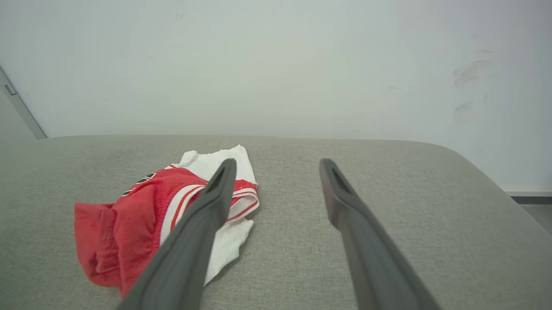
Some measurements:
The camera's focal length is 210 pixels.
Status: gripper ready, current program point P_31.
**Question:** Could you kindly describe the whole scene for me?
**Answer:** A crumpled red and white piece of fabric lies on the left side of a flat grey surface. Two dark gripper fingers reach in from the bottom of the view, and a plain pale wall stands behind the surface.

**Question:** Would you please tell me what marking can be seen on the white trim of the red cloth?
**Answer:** The white trim has red stripes running along it.

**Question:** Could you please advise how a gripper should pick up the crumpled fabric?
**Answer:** Pinch a raised fold gently and lift slowly so the cloth doesn't slip or get pulled out of shape.

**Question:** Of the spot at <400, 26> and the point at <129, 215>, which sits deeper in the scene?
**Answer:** the spot at <400, 26>

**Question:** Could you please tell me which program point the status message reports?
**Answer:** The status message reports program point P_31.

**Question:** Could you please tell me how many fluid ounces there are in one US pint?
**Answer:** There are 16 US fluid ounces in one US pint.

